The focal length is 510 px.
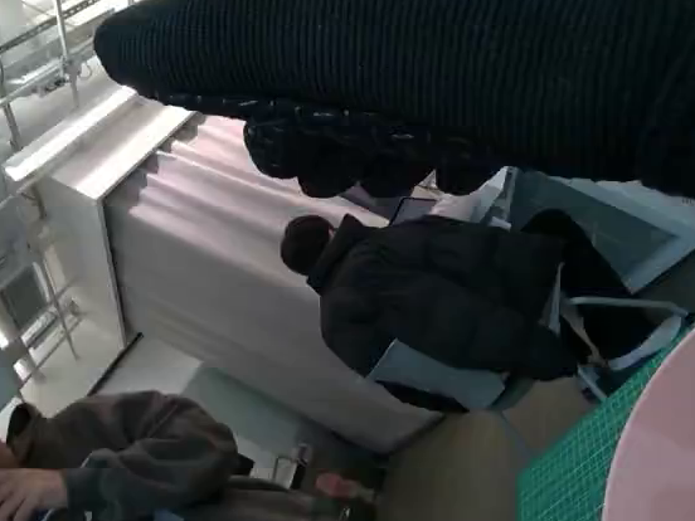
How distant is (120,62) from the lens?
3.51 inches

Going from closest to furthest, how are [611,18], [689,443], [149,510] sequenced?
[611,18] < [689,443] < [149,510]

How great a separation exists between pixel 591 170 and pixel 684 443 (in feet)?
0.67

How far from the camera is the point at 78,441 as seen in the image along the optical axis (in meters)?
0.89

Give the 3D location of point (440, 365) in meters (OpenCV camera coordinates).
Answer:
(0.201, 0.229, 1.121)

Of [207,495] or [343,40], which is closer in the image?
[343,40]

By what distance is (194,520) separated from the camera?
82.3cm

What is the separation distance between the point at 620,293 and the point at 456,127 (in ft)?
4.77

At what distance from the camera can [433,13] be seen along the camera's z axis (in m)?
0.07

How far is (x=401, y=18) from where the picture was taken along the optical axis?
0.241 ft

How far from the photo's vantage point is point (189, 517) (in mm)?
822

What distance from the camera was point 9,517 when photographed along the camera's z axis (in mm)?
709

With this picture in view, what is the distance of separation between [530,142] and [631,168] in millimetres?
14

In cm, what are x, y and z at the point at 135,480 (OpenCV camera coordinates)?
(-32.8, 33.9, 77.6)

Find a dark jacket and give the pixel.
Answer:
(456, 311)

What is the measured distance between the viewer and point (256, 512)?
33.91 inches

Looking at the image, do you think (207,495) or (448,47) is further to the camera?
(207,495)

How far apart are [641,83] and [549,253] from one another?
3.912ft
